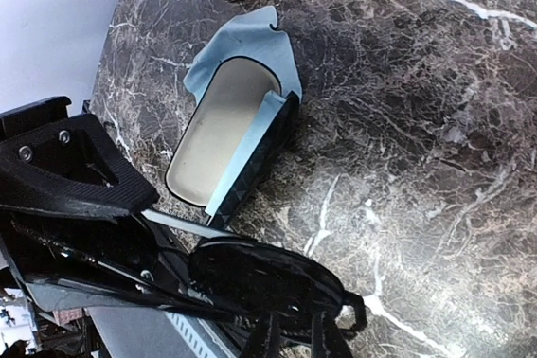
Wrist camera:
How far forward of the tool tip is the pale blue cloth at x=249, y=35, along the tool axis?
24.8 cm
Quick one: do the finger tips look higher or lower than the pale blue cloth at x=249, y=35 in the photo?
Lower
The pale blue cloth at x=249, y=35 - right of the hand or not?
No
